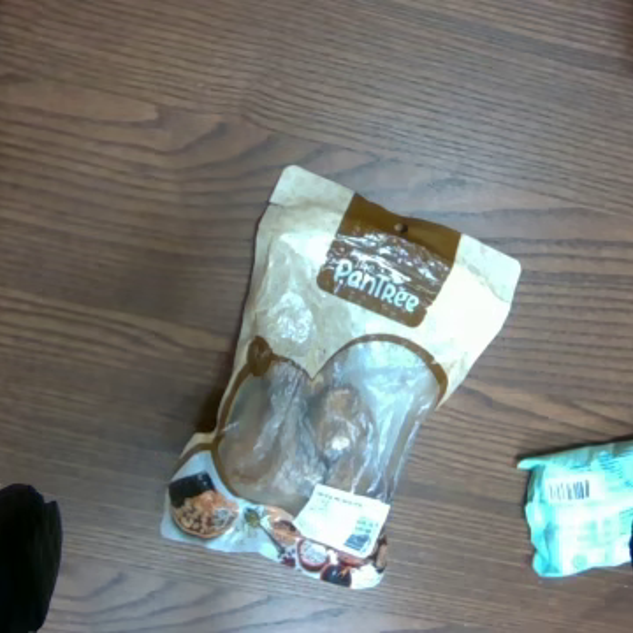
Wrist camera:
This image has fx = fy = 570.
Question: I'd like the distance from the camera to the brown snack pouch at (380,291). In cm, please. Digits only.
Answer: 33.3

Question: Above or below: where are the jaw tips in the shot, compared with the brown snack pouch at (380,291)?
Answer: below

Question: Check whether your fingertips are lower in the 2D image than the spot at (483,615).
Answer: no

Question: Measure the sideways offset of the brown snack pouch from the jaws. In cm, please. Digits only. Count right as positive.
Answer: 3.2

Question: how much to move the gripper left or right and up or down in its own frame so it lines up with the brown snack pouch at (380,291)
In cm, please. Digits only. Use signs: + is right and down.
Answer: 3.2, 6.0

